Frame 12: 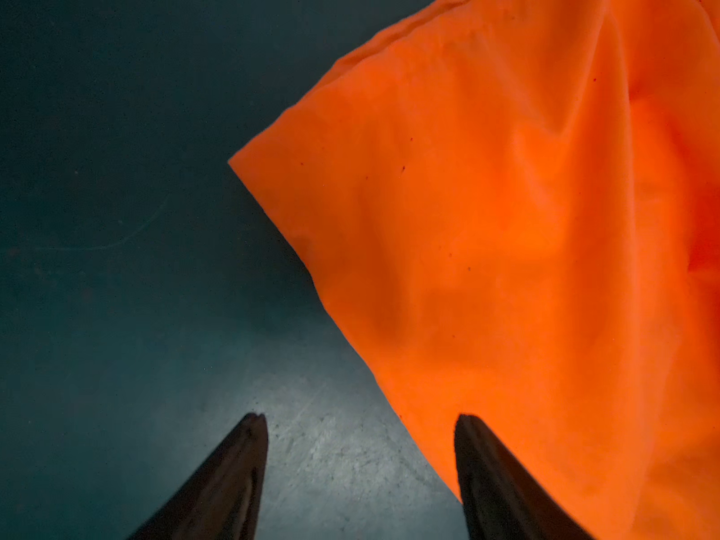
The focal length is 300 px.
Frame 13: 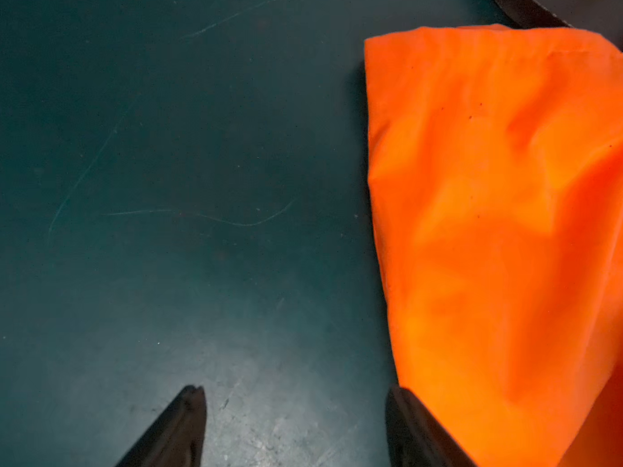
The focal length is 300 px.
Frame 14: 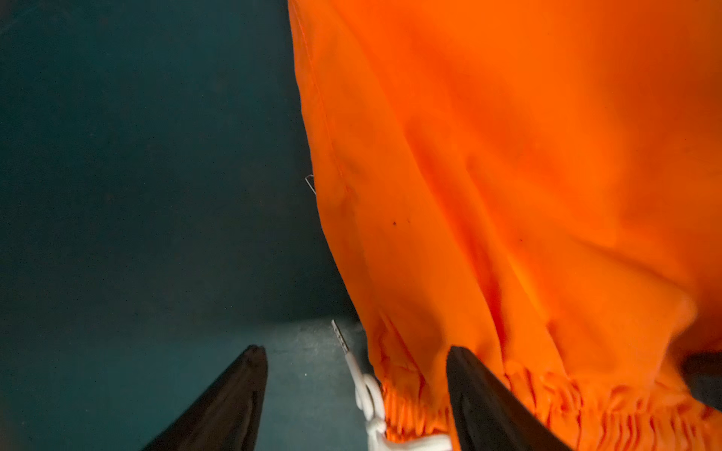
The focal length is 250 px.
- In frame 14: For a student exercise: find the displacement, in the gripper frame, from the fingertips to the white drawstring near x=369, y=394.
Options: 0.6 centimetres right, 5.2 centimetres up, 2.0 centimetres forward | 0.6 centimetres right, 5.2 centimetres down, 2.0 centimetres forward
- 0.6 centimetres right, 5.2 centimetres down, 2.0 centimetres forward
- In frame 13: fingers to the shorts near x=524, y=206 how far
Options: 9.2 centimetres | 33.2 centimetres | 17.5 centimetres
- 17.5 centimetres
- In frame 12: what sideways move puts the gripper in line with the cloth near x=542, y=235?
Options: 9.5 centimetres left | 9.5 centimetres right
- 9.5 centimetres right
